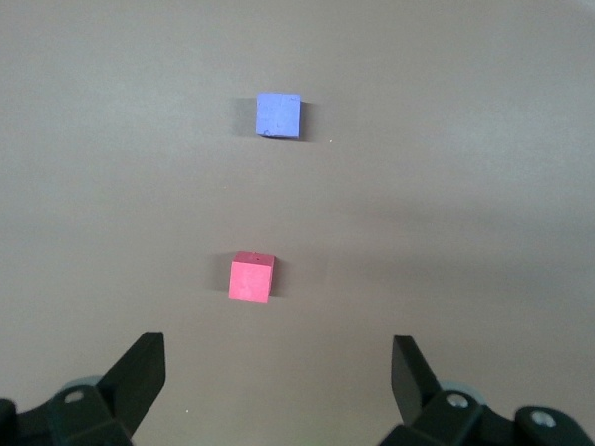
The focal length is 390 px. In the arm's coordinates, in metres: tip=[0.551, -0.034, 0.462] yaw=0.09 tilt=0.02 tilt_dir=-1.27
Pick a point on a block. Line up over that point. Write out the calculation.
Block: at (252, 267)
Going straight down, the gripper lands at: (296, 219)
Error right in the picture ≈ -0.066 m
Error up in the picture ≈ -0.064 m
Picture right, in the arm's axes = (cos(yaw), sin(yaw)) = (cos(0.09), sin(0.09)) = (0.996, 0.090)
Picture up, in the arm's axes = (-sin(yaw), cos(yaw)) = (-0.090, 0.996)
Move = error right × picture right + error up × picture up = -0.066 × (0.996, 0.090) + (-0.064) × (-0.090, 0.996) = (-0.060, -0.070) m
Goal = tip + move = (0.551, -0.034) + (-0.060, -0.070) = (0.491, -0.104) m
Length of the move = √((-0.060)² + (-0.070)²) = 0.092 m
Lined up to begin with (within 0.02 m)? 0.092 ≥ 0.02, so no
